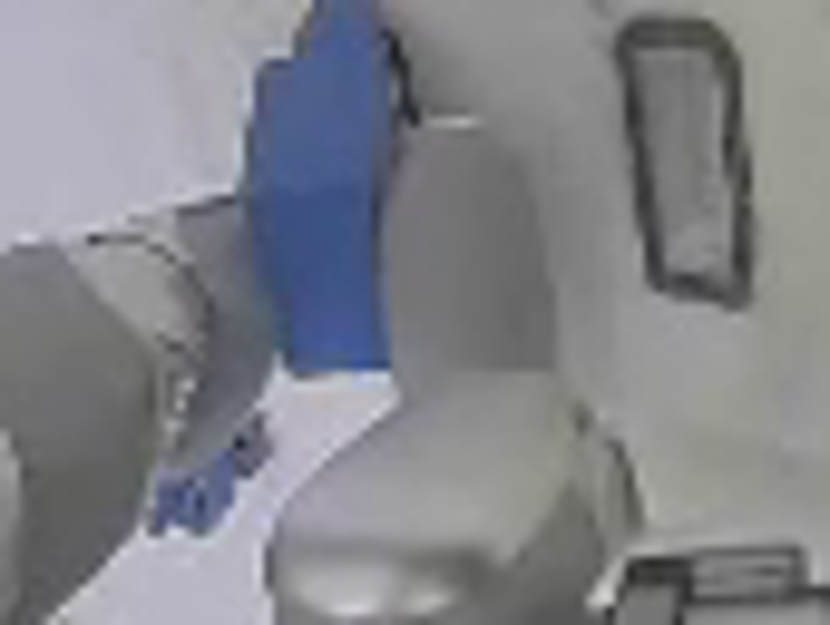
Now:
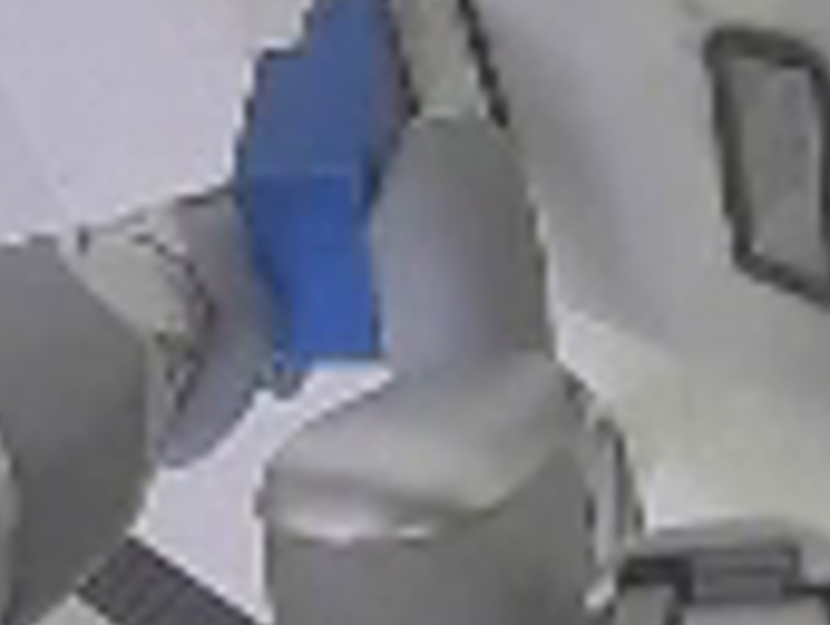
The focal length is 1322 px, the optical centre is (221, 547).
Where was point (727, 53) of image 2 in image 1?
[638, 49]
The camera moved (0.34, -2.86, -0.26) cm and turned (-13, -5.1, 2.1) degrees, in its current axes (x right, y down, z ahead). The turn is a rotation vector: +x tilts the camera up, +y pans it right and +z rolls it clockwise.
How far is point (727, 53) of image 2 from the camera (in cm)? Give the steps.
Same point in image 1: (638, 49)
Lens distortion: too large to triangulate
Estimated depth ≈ 9.8 cm
